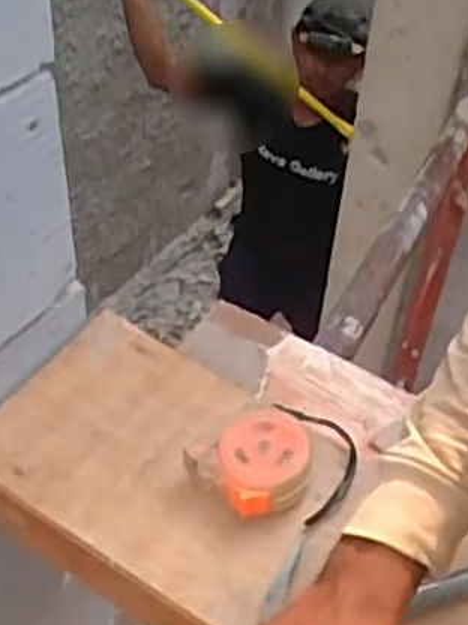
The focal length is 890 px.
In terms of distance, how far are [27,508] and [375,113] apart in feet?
3.451

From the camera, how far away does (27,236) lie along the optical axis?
66.0 cm

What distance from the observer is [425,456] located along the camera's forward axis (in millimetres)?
447

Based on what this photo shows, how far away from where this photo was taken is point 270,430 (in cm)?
67.1

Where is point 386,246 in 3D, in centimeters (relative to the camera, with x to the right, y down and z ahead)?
(17.6, -7.5, 101.7)

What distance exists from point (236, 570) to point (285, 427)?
0.114m

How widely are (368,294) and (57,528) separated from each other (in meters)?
0.438

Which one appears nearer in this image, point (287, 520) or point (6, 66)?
point (6, 66)

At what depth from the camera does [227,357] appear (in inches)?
33.51

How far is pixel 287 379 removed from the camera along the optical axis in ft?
2.749

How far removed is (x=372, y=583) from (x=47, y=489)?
1.020 ft

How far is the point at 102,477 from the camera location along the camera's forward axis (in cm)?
67.1

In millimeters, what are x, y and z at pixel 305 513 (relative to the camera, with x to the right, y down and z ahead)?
(53, 149, 654)

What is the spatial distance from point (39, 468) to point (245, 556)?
0.169 meters

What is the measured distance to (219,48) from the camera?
2027 millimetres

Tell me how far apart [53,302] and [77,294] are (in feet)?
0.099

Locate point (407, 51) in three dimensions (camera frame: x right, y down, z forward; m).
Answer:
(0.278, -0.415, 1.417)

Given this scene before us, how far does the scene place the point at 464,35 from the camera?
1392mm

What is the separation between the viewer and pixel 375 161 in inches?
62.64
